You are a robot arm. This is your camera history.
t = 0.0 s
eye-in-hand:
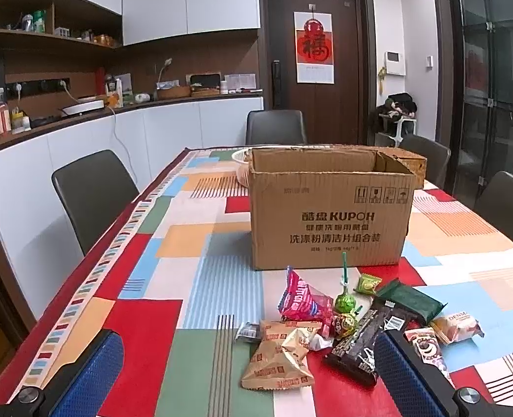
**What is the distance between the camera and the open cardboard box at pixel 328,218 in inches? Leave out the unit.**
16

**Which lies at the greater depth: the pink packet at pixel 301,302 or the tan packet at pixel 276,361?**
pink packet

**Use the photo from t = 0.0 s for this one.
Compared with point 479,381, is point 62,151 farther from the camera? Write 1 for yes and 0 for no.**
1

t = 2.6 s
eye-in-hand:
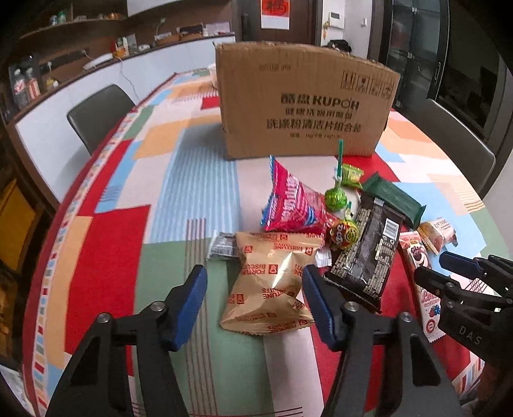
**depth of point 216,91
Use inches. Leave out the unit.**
19

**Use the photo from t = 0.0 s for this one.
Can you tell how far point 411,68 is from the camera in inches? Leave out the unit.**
84

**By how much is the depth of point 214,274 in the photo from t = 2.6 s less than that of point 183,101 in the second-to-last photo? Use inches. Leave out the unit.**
76

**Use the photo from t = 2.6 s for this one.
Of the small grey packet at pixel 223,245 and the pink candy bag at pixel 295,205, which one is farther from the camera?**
small grey packet

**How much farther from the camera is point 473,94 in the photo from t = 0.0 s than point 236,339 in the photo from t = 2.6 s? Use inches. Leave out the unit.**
55

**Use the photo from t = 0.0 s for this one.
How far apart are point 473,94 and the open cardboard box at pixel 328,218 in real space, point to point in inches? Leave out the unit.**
76

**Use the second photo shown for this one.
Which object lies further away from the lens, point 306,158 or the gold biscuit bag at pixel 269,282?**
point 306,158

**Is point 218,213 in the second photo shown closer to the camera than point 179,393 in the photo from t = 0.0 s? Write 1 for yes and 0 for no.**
1

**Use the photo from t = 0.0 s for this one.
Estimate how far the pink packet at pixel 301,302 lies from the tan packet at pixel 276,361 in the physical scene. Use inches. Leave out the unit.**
3

